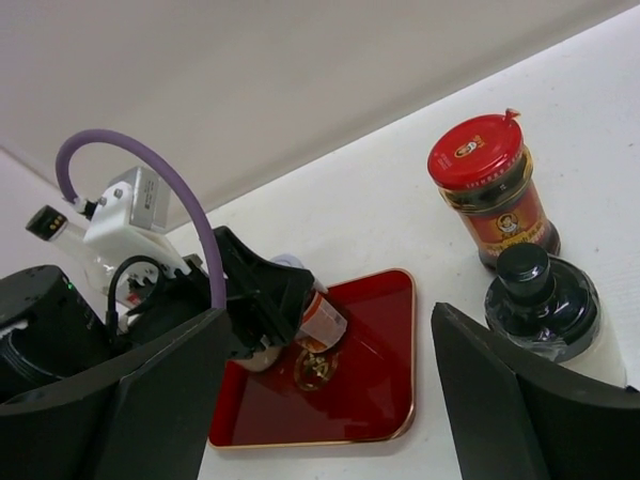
Depth-wise, along the approach, the red tray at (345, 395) lies in front of the fingers by 75 mm.
In the gripper's forward direction, the gap from the tips to the black cap at (48, 221) measures 211 mm.
From the hand's current position, the black cap at (48, 221) is to the left.
The left/right gap between the gripper fingers and the red tray measures 7 mm right.
